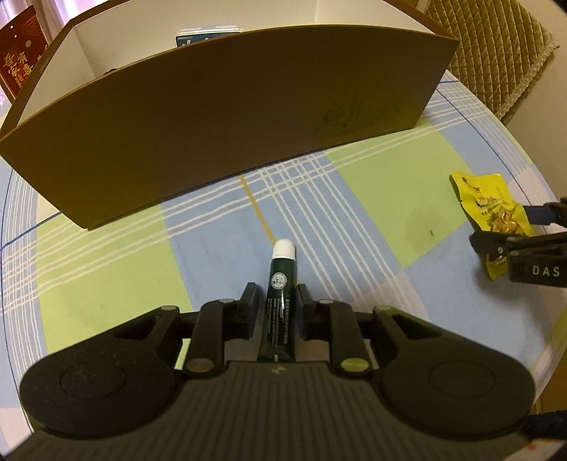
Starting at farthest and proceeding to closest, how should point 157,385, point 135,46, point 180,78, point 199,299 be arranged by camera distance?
point 135,46
point 199,299
point 180,78
point 157,385

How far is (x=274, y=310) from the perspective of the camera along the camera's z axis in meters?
0.141

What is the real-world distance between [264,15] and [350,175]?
28.0cm

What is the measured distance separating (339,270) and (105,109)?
17.9 centimetres

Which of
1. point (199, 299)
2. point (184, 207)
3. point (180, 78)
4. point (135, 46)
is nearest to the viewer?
point (180, 78)

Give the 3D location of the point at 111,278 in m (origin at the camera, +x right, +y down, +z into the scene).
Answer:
(-0.129, 0.041, 0.172)

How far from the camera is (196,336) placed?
7.4 cm

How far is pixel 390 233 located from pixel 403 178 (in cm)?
6.0

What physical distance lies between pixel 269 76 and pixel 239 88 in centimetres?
1.9

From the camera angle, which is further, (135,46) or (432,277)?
(135,46)

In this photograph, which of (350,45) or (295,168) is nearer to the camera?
(350,45)

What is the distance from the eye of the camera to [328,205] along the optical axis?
0.203 metres

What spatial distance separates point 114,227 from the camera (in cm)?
19.1

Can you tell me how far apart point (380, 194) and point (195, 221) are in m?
0.151

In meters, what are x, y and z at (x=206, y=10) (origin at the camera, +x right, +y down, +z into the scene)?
(-0.095, -0.284, 0.253)

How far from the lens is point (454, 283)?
0.176 metres

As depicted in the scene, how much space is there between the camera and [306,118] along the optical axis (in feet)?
0.595

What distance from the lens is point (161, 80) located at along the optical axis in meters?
0.111

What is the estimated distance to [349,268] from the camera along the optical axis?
181mm

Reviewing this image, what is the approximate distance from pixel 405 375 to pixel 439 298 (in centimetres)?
15.2

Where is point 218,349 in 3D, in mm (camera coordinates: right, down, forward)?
(-17, 35, 67)

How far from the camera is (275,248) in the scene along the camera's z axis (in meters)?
0.179

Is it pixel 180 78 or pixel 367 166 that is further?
pixel 367 166
